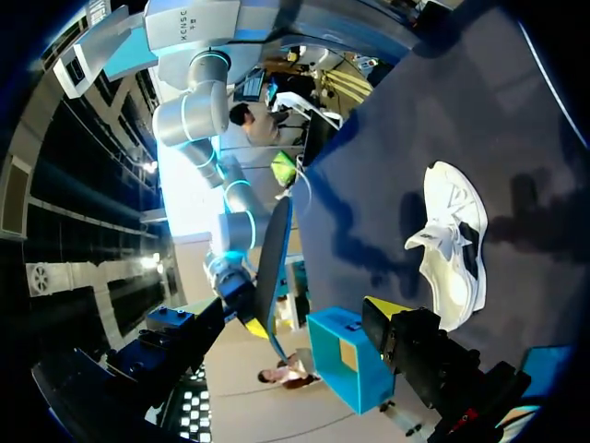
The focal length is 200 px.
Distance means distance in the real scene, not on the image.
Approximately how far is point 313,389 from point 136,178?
6387 mm

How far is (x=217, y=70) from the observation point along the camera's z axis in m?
0.36

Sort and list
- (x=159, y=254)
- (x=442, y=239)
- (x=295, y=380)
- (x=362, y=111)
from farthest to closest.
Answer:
1. (x=159, y=254)
2. (x=295, y=380)
3. (x=362, y=111)
4. (x=442, y=239)

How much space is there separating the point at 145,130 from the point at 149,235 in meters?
3.36

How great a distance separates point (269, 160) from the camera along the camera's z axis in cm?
217.5

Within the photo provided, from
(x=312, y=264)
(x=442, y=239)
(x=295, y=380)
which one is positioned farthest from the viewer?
(x=295, y=380)

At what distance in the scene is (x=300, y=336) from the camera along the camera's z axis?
2471 mm

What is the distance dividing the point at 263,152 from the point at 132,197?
4560 mm

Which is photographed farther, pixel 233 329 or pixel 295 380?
pixel 233 329

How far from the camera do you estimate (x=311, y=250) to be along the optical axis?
990mm

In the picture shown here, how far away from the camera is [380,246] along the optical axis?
50.6cm

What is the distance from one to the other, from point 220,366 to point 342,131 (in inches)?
111.05

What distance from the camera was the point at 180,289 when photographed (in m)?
5.62

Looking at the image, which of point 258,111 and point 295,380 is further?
point 258,111

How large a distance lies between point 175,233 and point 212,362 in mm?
1777

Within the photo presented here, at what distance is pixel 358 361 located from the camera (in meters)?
0.39

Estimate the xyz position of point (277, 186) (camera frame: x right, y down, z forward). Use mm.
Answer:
(-193, -466, 2282)

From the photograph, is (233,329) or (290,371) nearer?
(290,371)

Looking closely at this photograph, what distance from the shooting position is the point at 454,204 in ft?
0.72

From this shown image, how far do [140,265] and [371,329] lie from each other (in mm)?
6022

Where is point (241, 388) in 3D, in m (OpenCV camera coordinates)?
(-0.642, 2.024, 1.753)

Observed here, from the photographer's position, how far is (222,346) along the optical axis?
88.28 inches

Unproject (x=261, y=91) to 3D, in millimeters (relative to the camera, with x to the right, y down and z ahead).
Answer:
(-438, -1838, 2189)
